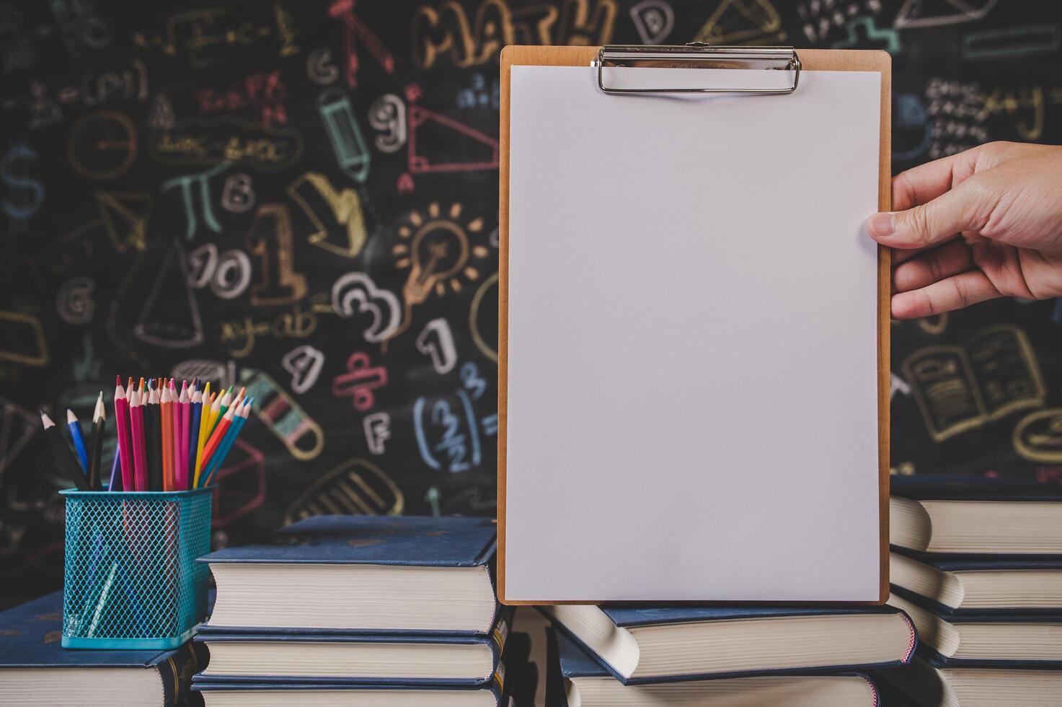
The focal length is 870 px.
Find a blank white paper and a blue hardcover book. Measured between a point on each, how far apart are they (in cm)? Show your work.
Blank white paper: at (691, 338), depth ≈ 48.4 cm
Blue hardcover book: at (737, 640), depth ≈ 47.7 cm
Gap in the image plane ≈ 16.8 cm
Depth gap = 48.4 − 47.7 = 0.7 cm
Straight-line distance = √(gap in the image plane² + depth gap²) = √(16.8² + 0.7²) = 16.8 cm
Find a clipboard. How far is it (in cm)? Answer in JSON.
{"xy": [709, 60], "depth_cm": 48.8}
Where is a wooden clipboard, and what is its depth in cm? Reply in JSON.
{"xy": [884, 275], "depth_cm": 48.7}
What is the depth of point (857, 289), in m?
0.487
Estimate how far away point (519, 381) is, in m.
0.483
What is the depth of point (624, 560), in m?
0.482
